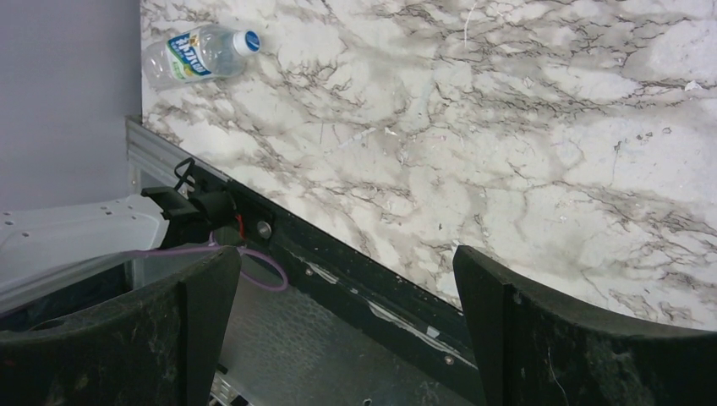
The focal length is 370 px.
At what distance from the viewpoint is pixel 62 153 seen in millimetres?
641

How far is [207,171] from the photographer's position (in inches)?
24.62

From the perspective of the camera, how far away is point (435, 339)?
0.50m

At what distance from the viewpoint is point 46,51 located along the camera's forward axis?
55.8 centimetres

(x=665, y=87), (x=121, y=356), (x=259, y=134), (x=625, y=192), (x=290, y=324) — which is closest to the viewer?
(x=121, y=356)

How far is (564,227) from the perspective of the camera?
14.74 inches

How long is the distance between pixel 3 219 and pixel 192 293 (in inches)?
14.55

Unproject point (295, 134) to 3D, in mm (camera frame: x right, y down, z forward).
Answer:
(-92, -100, 513)

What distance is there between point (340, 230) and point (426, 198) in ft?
0.47

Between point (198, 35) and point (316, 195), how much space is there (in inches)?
10.15

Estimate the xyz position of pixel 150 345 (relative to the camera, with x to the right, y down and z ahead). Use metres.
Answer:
(-0.049, 0.032, 0.084)

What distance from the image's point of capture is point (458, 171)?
0.41 metres

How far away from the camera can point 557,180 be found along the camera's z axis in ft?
1.20

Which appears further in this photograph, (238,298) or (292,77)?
(238,298)

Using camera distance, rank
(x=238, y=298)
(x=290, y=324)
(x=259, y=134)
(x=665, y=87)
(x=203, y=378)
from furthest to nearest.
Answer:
1. (x=238, y=298)
2. (x=290, y=324)
3. (x=259, y=134)
4. (x=665, y=87)
5. (x=203, y=378)

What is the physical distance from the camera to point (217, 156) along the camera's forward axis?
0.61 m

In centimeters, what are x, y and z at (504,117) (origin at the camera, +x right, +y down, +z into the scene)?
(14.5, -9.0, 37.1)

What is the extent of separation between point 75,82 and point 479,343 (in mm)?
758

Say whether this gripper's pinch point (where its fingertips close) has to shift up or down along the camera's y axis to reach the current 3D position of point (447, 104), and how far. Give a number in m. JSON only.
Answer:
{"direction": "up", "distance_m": 0.128}

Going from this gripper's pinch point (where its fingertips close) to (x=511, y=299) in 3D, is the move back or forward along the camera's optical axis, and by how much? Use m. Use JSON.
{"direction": "back", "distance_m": 0.054}

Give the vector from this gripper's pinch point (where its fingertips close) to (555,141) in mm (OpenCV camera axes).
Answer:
(196, -80, 205)

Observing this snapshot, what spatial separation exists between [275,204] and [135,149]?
1.192 ft

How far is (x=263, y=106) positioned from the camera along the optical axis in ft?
1.73

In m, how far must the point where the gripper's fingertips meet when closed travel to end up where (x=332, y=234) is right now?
0.39

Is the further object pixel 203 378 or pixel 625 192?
pixel 625 192

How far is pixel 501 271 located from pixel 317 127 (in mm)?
414

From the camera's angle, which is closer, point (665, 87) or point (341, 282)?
point (665, 87)
